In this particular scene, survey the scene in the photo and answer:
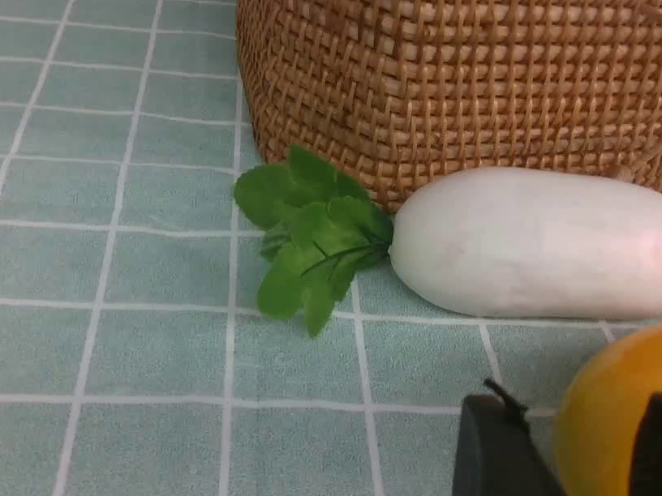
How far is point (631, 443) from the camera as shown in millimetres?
200

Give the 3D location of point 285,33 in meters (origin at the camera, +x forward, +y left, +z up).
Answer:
(0.287, 0.018, 0.084)

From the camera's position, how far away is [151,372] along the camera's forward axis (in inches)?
9.36

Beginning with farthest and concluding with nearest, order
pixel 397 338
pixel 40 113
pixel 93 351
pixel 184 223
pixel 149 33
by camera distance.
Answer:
pixel 149 33 → pixel 40 113 → pixel 184 223 → pixel 397 338 → pixel 93 351

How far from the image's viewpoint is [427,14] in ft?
0.834

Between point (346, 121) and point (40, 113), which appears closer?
point (346, 121)

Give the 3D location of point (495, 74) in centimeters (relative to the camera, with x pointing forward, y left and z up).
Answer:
(27.6, -6.0, 6.4)

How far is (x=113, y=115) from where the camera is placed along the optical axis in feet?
1.110

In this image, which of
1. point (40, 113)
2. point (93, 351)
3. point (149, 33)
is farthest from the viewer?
point (149, 33)

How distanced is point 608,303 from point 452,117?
0.292 feet

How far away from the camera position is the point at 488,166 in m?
0.306

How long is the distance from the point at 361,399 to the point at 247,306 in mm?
54

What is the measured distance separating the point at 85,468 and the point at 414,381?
0.111 metres

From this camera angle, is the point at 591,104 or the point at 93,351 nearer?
the point at 93,351

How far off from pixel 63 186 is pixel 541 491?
0.839 feet

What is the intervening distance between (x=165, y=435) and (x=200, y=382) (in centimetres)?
2.2

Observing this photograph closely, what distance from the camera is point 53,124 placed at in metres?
0.327

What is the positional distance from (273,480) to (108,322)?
0.081m

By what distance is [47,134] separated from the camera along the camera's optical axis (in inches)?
12.65

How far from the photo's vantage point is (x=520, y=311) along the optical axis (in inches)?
10.69

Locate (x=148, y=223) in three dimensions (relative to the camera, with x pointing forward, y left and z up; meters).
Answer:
(0.289, 0.073, 0.010)

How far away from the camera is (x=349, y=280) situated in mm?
273

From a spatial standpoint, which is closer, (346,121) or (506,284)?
(506,284)
